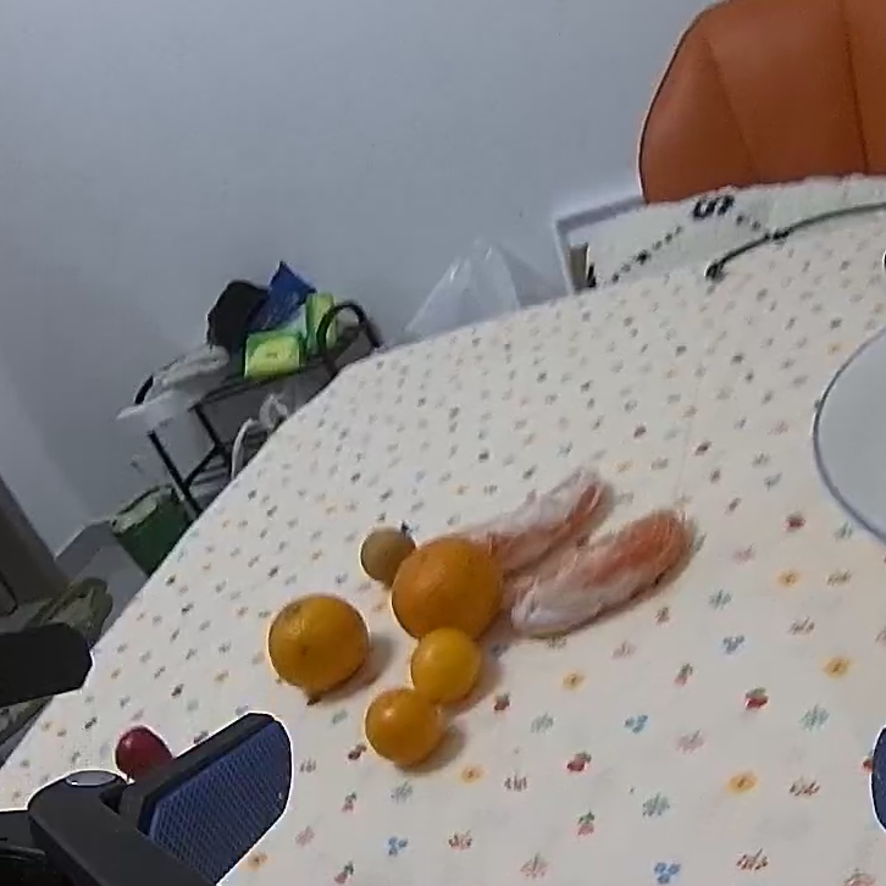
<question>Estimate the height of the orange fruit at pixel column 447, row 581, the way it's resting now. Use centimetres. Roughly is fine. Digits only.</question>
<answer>3</answer>
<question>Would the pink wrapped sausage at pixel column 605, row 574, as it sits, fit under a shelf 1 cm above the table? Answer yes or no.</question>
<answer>No.</answer>
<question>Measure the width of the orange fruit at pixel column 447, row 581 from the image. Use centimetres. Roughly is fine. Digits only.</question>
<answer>4</answer>
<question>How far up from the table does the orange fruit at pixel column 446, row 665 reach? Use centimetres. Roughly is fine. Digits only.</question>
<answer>2</answer>
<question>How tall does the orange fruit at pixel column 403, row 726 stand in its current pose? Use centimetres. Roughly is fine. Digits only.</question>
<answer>2</answer>
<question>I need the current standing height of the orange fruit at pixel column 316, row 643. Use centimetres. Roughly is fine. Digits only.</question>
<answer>3</answer>
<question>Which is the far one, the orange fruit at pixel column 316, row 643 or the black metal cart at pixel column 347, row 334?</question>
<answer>black metal cart</answer>
